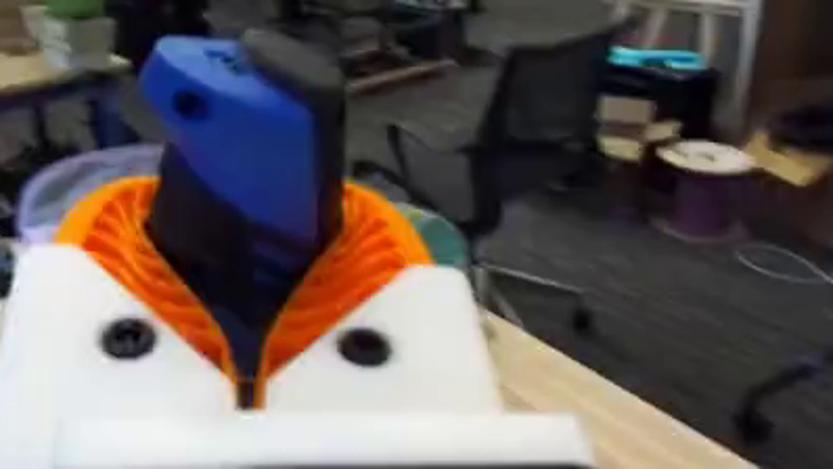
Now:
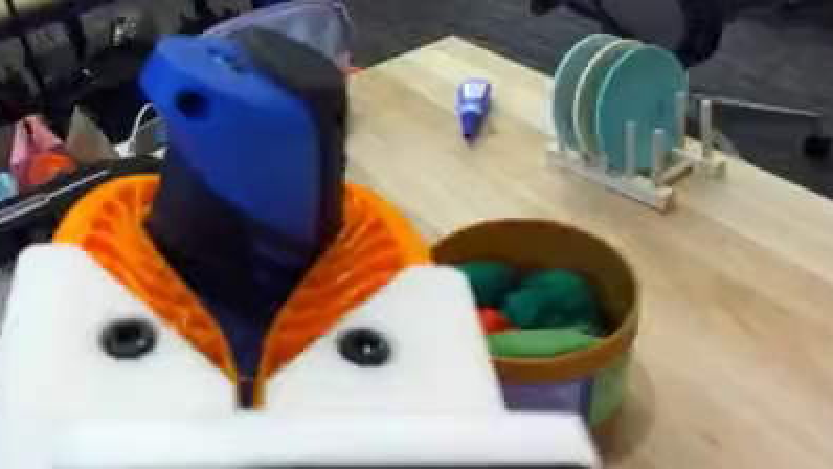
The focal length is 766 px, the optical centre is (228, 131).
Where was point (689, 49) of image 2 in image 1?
[481, 222]
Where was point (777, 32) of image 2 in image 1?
[548, 213]
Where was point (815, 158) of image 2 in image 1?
[580, 329]
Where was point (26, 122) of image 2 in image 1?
out of view
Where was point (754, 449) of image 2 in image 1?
out of view
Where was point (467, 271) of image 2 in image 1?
hidden
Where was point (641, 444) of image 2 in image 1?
out of view
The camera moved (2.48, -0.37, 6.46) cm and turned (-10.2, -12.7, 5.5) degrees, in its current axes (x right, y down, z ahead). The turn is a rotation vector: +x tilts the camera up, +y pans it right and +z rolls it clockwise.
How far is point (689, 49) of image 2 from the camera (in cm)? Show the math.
In image 1: (481, 222)
Lens distortion: small
Without the rotation = (481, 222) rotated by (10.2, 12.7, -5.5) degrees = (689, 51)
Disparity in y = 51 − 49 = 2 px, too small to triangulate
Depth by eye ≈ 165.5 cm
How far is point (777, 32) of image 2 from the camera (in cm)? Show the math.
In image 1: (548, 213)
Lens distortion: small
Without the rotation = (548, 213) rotated by (10.2, 12.7, -5.5) degrees = (773, 33)
Disparity in x = 773 − 777 = -4 px, too small to triangulate
Depth by eye ≈ 263.5 cm
